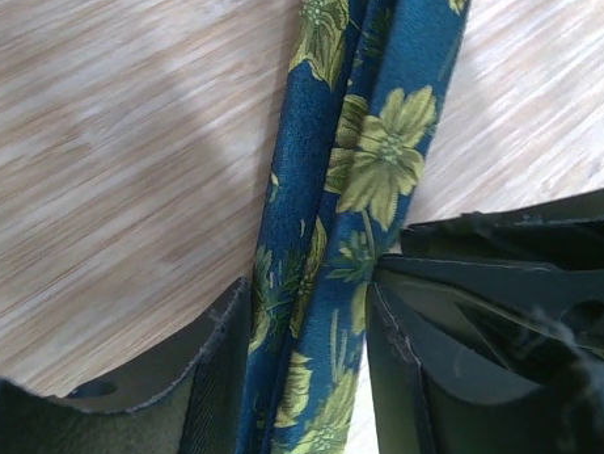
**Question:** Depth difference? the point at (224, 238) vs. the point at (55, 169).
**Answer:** around 25 mm

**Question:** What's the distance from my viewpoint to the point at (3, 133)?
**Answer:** around 115 mm

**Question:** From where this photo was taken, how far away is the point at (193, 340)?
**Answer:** around 96 mm

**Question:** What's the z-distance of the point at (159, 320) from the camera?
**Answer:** around 143 mm

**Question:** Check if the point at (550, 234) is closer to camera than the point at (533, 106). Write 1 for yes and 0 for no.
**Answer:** 1

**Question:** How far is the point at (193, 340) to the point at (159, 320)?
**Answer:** around 51 mm

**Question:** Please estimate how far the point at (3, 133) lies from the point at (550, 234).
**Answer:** around 133 mm

